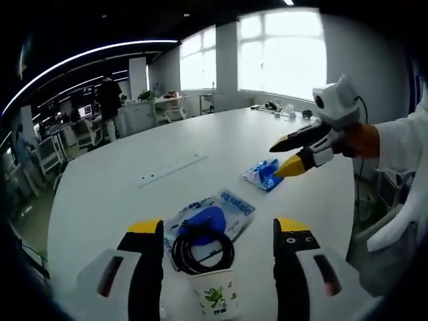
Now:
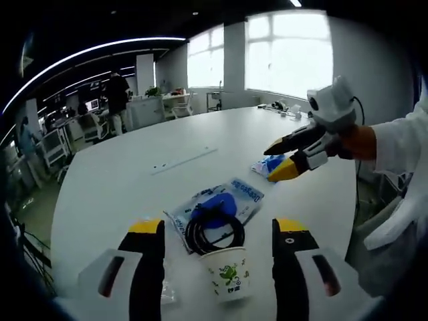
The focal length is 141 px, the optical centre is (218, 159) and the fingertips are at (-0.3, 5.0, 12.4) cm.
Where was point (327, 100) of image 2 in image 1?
[332, 98]
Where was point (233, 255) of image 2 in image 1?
[218, 277]
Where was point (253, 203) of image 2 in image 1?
[243, 217]
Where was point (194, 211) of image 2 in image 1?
[181, 227]
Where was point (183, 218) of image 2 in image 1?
[170, 235]
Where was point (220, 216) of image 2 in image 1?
[208, 232]
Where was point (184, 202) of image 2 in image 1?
[171, 217]
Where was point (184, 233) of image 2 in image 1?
[170, 251]
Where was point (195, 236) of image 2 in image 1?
[183, 253]
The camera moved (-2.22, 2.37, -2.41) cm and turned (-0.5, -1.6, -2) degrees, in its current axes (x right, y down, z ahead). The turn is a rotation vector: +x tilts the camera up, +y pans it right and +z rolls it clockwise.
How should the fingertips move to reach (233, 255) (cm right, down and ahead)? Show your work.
Same point in image 1: (218, 277)
Lens distortion: too large to triangulate
Estimated depth: about 16.7 cm
Right of the camera: about 2.0 cm
Down from the camera: about 13.6 cm
From the fingertips = (right, down, depth) - fingertips = (2.0, 13.6, 16.7) - (-0.3, 5.0, 12.4) = (2.3, 8.6, 4.3) cm
Between the fingers? no
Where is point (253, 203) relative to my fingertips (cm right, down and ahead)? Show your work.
Same point in image 1: (243, 217)
Lens distortion: too large to triangulate
Estimated depth: about 31.3 cm
Right of the camera: about 8.0 cm
Down from the camera: about 10.3 cm
From the fingertips = (right, down, depth) - fingertips = (8.0, 10.3, 31.3) - (-0.3, 5.0, 12.4) = (8.3, 5.3, 18.9) cm
Between the fingers? no
